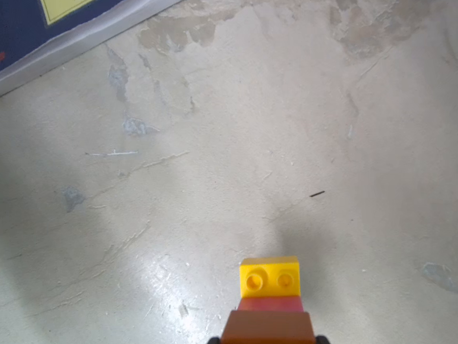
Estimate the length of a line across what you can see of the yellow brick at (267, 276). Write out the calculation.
Actual size: about 3.3 cm
Endpoints: (240, 278), (299, 275)
Size in pixels = sqrt((299 - 240)^2 + (278 - 275)^2) = 59 px
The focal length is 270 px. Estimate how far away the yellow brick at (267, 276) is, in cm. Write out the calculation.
Distance = focal length * actual size / size in pixels = 270 * 3.3 / 59 = 15.1 cm
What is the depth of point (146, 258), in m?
0.20
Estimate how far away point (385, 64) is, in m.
0.20
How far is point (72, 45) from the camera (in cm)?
19.7
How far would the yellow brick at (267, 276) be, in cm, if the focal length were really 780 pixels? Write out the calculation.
Distance = focal length * actual size / size in pixels = 780 * 3.3 / 59 = 43.6 cm
